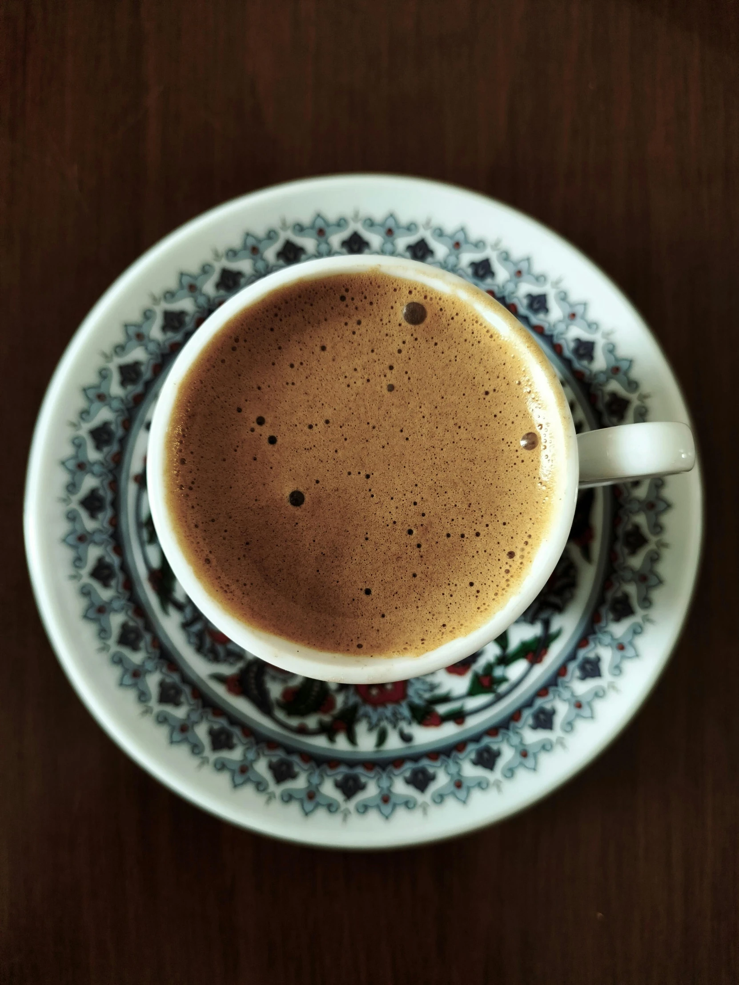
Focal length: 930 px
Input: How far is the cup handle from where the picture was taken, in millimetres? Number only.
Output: 137
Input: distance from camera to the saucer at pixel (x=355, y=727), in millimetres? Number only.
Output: 164
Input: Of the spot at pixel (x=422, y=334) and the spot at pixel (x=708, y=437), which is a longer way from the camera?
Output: spot at pixel (x=708, y=437)
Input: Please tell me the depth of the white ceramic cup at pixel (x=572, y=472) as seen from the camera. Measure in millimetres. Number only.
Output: 144
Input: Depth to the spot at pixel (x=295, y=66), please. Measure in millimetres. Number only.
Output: 176
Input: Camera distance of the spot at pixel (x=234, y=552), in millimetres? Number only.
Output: 154
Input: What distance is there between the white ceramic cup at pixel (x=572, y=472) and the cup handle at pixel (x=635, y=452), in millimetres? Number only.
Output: 11
